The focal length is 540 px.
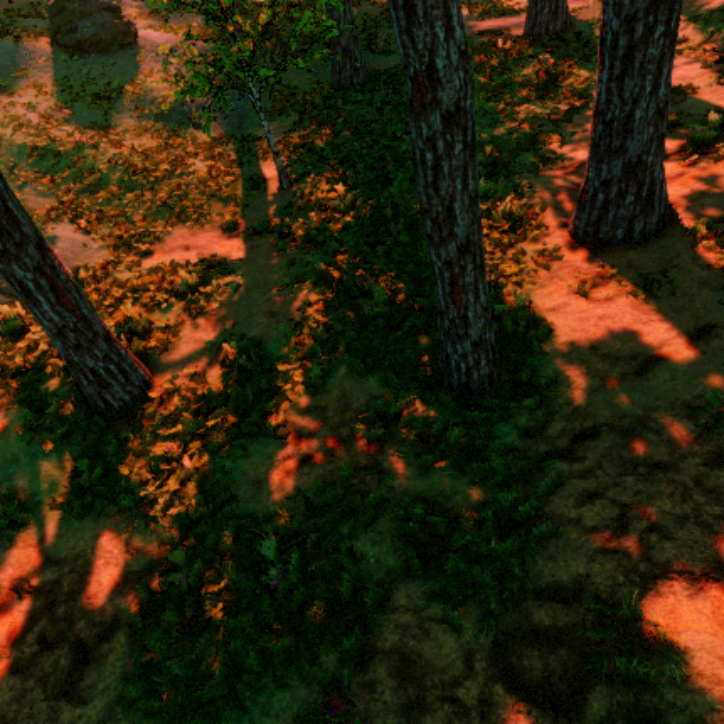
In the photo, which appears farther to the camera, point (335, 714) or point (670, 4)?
point (670, 4)

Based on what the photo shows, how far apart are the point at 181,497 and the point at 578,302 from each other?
6.45m

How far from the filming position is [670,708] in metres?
4.41

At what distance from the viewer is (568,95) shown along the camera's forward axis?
14.4m

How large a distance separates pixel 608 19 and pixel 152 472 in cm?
865

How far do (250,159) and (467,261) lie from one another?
40.4 feet

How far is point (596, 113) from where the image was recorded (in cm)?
836

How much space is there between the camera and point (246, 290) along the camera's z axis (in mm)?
10936

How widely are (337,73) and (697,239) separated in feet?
48.5

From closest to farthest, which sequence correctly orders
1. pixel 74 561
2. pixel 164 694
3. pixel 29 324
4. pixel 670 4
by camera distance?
1. pixel 164 694
2. pixel 74 561
3. pixel 670 4
4. pixel 29 324

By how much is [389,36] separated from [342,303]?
18.5 metres

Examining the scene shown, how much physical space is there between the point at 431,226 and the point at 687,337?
3.74 meters

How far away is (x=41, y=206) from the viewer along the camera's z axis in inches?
549

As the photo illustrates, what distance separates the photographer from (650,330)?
760 cm

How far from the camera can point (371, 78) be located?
19.9 meters

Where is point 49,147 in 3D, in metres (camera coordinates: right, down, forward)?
(-9.00, -6.15, 14.83)

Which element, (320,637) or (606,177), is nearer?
(320,637)

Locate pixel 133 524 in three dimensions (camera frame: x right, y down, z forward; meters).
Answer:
(-3.08, 2.19, 6.85)

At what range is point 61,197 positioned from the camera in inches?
561

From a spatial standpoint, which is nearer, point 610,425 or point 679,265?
point 610,425

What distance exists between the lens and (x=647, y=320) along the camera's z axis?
7.76 meters

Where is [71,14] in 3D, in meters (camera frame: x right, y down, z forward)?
(-10.37, -12.31, 18.63)

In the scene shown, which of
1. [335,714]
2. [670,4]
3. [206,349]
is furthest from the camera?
[206,349]
